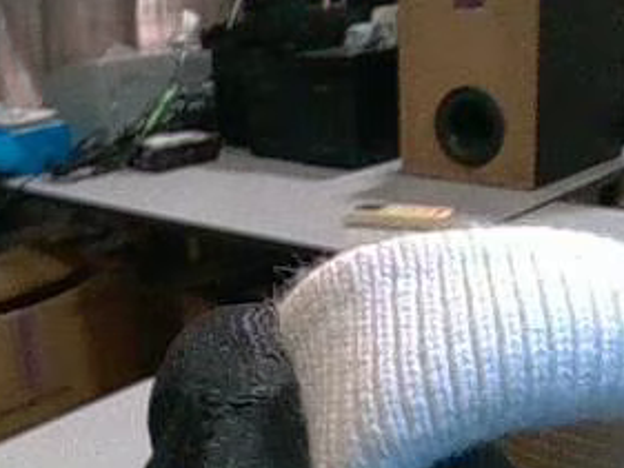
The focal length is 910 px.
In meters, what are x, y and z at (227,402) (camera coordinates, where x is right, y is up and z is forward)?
(-0.007, -0.013, 0.069)

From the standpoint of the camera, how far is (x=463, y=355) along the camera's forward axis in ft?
0.208

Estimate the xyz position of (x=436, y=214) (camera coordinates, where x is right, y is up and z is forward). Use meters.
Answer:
(0.144, 0.022, 1.090)

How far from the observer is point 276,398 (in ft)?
0.231

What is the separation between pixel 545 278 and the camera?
0.218 feet

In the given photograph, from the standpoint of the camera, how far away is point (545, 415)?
2.52 inches

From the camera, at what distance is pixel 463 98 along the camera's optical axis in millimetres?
1256

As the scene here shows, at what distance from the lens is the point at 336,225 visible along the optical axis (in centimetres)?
111.5

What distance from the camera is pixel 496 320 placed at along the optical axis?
0.065 metres

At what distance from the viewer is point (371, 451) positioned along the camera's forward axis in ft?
0.203

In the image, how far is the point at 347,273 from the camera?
0.075 meters

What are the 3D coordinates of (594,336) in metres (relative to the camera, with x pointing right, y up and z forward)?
(0.019, -0.007, 0.064)
